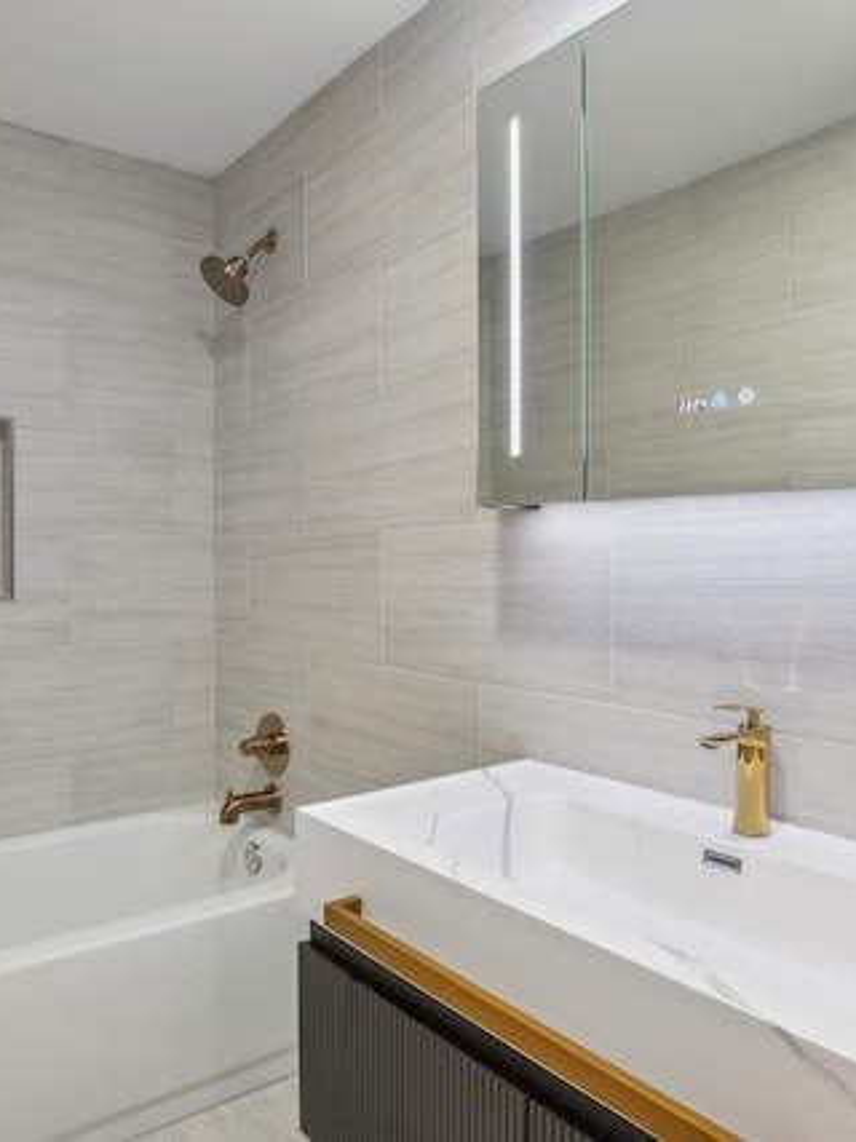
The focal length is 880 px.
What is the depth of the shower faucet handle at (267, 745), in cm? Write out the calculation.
Endpoints: (279, 715), (247, 758)
Real span ≈ 14.6 cm
Span in pixels = √((279 - 247)² + (758 - 715)²) = 54 px
Distance from the camera = focal length · real span / span in pixels = 880 · 14.6 / 54 = 237.9 cm
